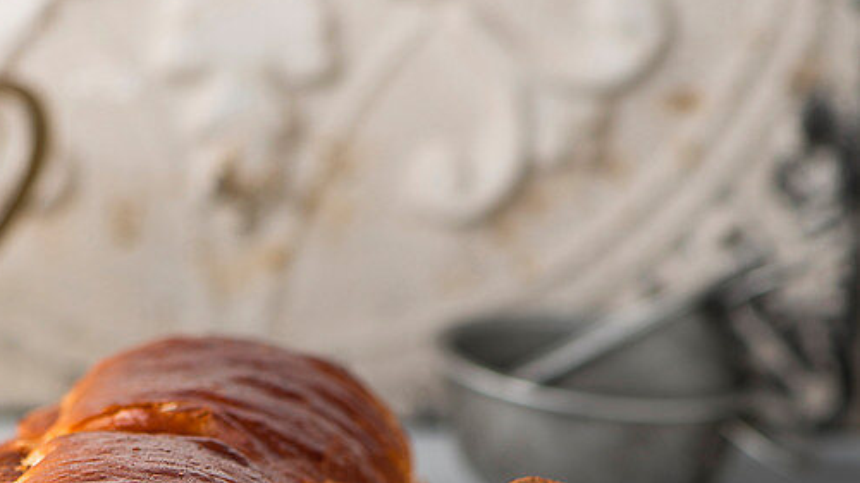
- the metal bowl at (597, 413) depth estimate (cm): 95.5
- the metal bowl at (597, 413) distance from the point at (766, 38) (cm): 16.7
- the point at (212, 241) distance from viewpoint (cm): 105.9
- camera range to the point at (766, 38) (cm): 103.7
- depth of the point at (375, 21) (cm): 103.4
